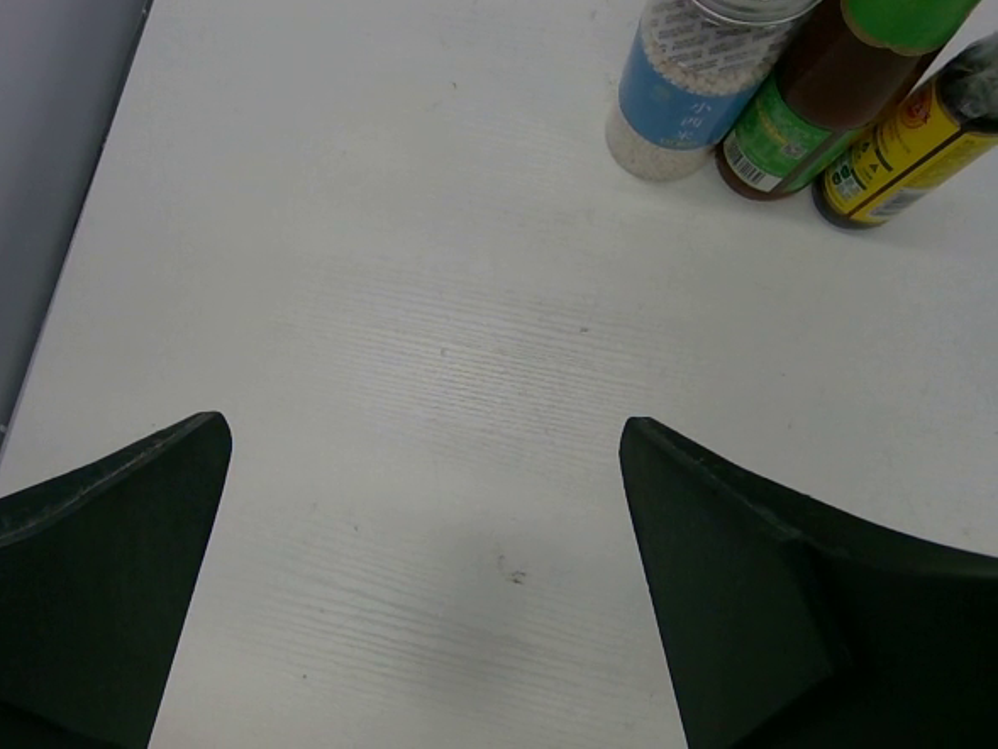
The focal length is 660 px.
Measured from the fingertips, the green-labelled bottle at pixel <820, 88> is 22 cm away.
For alignment with the yellow-labelled bottle at pixel <914, 148>, the direction of travel is right.
The off-center distance of the cylinder from the gripper centerline is 10 cm to the right.
Along the gripper's pointing direction, the yellow-labelled bottle at pixel <914, 148> lies ahead of the fingertips by 16 cm.
